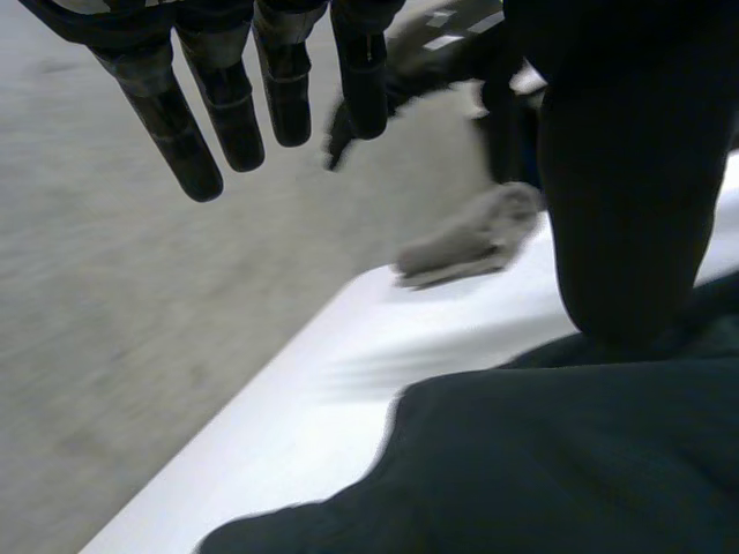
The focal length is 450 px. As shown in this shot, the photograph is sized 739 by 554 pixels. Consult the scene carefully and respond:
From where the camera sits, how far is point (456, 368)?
48.3cm

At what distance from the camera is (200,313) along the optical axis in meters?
0.75

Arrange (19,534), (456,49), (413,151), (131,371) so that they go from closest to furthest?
(456,49) < (19,534) < (131,371) < (413,151)

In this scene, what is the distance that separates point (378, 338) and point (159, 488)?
354mm

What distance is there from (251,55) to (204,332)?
0.60m

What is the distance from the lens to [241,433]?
0.61 meters

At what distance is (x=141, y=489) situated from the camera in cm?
62.7

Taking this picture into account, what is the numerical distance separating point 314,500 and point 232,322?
448 millimetres

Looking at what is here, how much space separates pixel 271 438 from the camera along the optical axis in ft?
1.82

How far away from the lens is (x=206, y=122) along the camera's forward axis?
83.4 centimetres

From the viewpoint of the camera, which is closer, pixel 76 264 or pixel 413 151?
pixel 76 264

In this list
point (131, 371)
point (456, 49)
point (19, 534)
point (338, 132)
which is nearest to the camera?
point (456, 49)

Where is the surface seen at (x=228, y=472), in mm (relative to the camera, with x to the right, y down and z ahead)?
(-170, 229, 537)

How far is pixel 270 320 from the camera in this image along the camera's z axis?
2.805 ft

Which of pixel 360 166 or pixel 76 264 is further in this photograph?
pixel 360 166

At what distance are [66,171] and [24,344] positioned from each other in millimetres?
250

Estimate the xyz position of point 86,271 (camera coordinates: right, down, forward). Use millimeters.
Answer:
(-402, -13, 635)

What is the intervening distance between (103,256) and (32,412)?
22.4cm

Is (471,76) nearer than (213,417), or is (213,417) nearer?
(471,76)

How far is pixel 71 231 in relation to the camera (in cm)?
63.2

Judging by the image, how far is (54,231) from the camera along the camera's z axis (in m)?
0.62

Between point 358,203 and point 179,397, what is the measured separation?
0.62m

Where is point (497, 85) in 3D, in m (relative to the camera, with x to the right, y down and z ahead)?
(0.089, -0.138, 0.319)
